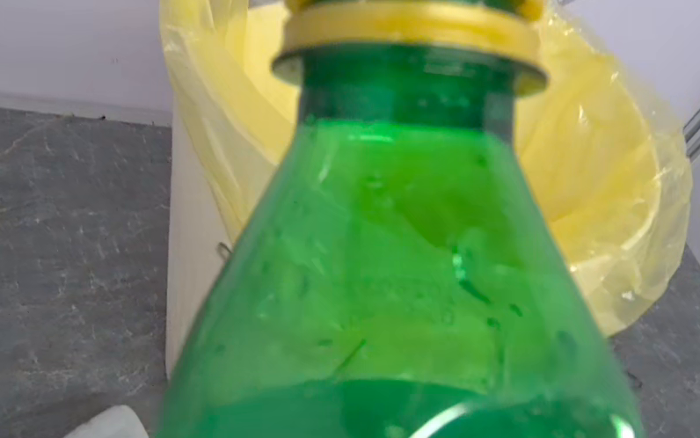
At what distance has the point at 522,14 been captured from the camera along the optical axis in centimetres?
7.3

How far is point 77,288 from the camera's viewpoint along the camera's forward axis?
0.495 metres

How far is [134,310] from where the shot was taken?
0.498m

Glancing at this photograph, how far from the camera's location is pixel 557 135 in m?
0.392

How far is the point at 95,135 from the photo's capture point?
60.4cm

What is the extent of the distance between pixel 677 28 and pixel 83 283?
72.6 centimetres

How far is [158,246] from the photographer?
0.546 meters

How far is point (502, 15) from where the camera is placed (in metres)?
0.070

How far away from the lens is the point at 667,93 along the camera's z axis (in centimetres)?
82.5

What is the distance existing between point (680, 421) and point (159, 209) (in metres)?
0.572

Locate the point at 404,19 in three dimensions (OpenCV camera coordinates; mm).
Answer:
(6, -21, 67)

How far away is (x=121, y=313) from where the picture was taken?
0.493 meters

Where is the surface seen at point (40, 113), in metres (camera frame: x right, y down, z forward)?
(-0.308, -0.096, 0.597)

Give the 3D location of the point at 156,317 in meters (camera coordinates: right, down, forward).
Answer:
(-0.163, 0.078, 0.502)

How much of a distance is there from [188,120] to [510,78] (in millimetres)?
190
